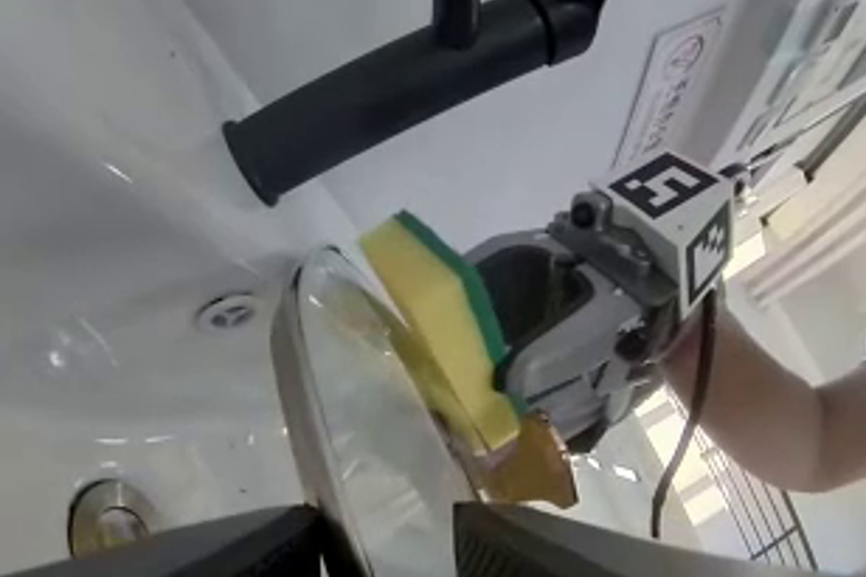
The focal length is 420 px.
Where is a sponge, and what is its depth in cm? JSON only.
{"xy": [434, 288], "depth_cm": 17.5}
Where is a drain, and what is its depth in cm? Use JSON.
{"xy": [223, 313], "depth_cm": 17.5}
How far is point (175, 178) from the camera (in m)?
0.124
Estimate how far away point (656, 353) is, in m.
0.244
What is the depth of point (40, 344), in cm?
12.7
